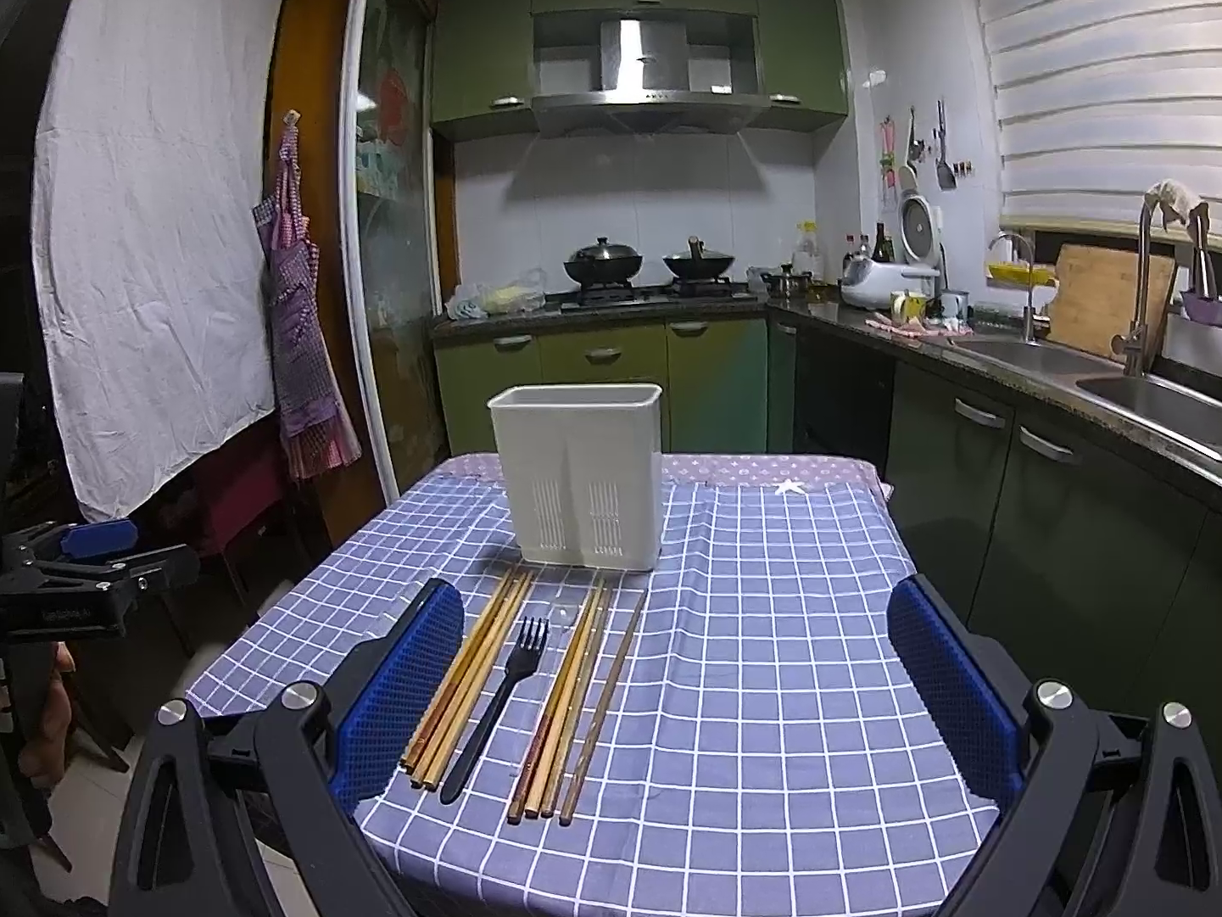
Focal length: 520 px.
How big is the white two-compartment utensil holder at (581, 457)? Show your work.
Real span ~ 16.6 cm
Opposite edges: (574, 385), (574, 564)
Span in the image = 564 - 385 = 179 px
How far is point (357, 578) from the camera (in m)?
0.45
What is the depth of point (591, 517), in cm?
45.3
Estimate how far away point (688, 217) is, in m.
2.29
